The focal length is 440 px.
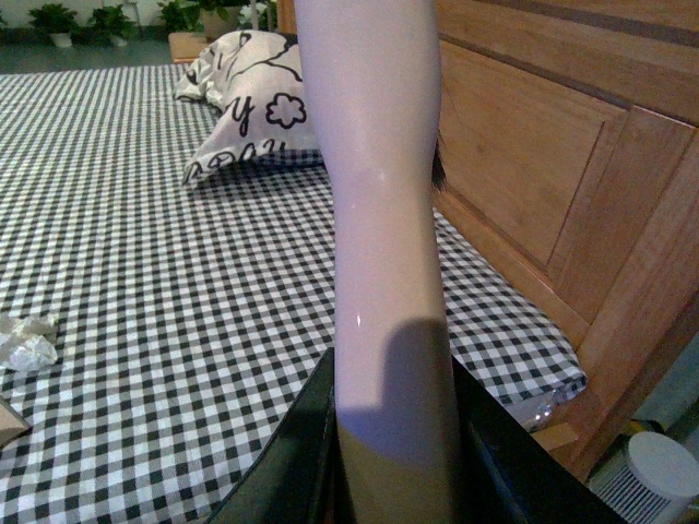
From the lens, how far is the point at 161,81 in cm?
123.5

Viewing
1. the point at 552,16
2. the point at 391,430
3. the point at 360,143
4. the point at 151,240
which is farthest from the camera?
the point at 151,240

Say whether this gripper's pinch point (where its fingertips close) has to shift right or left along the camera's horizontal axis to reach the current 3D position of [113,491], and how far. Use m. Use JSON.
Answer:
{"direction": "left", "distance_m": 0.199}

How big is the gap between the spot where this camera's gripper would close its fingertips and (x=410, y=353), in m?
0.023

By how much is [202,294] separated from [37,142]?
640 mm

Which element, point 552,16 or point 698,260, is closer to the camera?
point 698,260

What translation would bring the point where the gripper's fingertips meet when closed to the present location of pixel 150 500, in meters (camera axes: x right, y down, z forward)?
(-0.168, 0.166, 0.246)

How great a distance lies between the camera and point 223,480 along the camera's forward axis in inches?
14.11

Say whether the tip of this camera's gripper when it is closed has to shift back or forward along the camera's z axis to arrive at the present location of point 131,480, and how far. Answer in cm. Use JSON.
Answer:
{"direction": "forward", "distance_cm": 25.4}

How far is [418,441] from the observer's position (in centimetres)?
7.3

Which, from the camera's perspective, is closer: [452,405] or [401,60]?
[452,405]

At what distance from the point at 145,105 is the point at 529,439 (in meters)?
1.218

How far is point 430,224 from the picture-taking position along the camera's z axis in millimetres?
93

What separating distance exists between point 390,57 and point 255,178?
0.721 meters

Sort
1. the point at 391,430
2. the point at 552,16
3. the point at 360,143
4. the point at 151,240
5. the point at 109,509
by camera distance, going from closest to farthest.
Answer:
the point at 391,430, the point at 360,143, the point at 109,509, the point at 552,16, the point at 151,240

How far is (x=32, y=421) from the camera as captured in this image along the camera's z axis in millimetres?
393

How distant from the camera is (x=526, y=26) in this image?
497 mm

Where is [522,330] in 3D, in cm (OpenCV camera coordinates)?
(20.3, 7.4, 50.8)

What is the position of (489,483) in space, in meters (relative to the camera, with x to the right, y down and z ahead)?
(0.022, 0.033, 0.066)

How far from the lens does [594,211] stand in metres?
0.445

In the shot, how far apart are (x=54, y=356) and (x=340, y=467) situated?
47.6 cm

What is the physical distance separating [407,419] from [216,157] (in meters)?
0.711

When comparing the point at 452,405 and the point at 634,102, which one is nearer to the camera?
the point at 452,405

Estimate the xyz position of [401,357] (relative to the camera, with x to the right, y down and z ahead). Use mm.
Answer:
(9, 16, 78)

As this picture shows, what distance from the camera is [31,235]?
624 mm

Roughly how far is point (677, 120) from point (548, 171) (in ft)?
0.488

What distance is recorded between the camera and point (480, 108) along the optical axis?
597 millimetres
